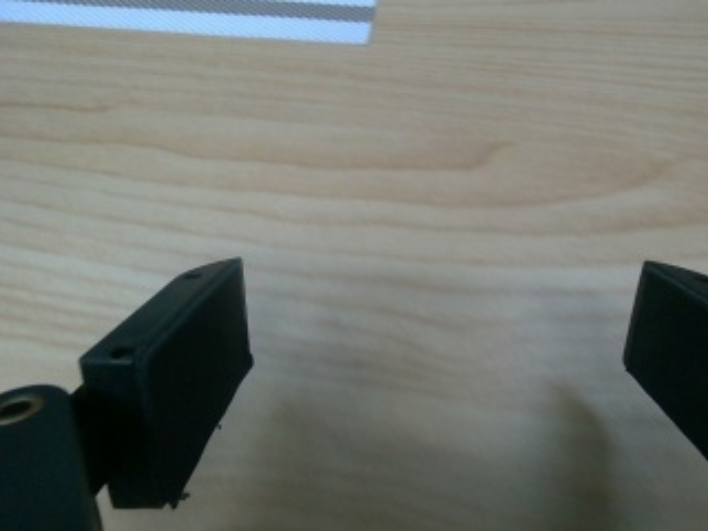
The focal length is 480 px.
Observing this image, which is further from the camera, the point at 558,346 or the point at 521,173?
the point at 521,173

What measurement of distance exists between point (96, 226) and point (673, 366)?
14.9cm

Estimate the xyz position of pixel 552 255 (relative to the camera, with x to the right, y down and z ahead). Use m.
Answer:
(0.056, -0.003, 0.132)

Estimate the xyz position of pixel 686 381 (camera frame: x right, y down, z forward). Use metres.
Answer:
(0.056, 0.019, 0.076)

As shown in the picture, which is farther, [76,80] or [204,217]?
[76,80]

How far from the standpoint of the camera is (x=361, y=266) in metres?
0.134

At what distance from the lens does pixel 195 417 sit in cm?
7.7

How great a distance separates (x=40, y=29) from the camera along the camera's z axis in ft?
0.650

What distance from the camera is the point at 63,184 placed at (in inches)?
6.11

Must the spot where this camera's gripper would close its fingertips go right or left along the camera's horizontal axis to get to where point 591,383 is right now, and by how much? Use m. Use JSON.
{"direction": "right", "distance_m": 0.041}

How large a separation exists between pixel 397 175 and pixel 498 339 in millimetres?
60

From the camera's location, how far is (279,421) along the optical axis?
114 millimetres

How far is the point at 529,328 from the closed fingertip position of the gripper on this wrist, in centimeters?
3.2

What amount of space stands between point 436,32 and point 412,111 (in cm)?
4.5

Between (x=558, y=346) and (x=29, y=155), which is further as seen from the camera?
(x=29, y=155)

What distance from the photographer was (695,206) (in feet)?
0.449

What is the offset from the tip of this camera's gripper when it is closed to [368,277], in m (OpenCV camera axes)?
(-0.013, -0.003, 0.021)

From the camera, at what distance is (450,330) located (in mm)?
123

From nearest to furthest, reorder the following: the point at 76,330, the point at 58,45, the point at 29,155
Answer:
the point at 76,330, the point at 29,155, the point at 58,45

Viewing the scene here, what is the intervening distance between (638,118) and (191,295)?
0.155m

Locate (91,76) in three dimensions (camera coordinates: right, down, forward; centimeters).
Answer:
(-9.5, -6.9, 18.1)

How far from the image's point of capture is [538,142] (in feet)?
0.503

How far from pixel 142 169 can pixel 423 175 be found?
89mm

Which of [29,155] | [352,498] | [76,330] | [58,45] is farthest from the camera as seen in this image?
[58,45]

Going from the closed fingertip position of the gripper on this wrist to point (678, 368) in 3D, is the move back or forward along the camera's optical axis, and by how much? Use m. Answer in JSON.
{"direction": "back", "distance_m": 0.034}

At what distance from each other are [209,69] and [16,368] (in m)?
0.116

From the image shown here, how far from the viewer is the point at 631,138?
0.152m
